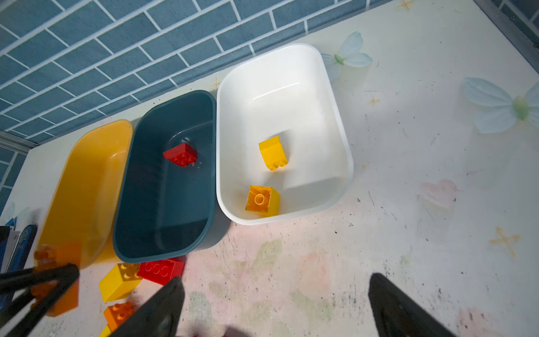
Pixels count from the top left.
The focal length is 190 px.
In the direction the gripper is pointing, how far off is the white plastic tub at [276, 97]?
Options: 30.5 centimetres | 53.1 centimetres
30.5 centimetres
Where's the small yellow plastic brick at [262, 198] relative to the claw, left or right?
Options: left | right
left
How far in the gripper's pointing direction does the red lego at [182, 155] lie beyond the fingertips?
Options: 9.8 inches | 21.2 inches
9.8 inches
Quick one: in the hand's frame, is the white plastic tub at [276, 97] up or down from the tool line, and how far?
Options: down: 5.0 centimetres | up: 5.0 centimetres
up: 5.0 centimetres
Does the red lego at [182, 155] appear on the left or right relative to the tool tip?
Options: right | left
left
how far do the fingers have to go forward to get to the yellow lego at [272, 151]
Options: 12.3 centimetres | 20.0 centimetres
20.0 centimetres
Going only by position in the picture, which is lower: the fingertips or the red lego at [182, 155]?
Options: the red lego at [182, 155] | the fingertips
the fingertips
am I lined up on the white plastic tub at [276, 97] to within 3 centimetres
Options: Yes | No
No
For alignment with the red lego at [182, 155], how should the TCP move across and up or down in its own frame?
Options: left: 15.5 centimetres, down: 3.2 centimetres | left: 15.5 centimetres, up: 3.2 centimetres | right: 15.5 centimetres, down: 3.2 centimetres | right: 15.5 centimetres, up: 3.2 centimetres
left: 15.5 centimetres, down: 3.2 centimetres
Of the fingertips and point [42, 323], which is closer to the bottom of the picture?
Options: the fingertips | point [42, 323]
point [42, 323]
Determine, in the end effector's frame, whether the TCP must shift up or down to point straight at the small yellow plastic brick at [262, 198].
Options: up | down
down
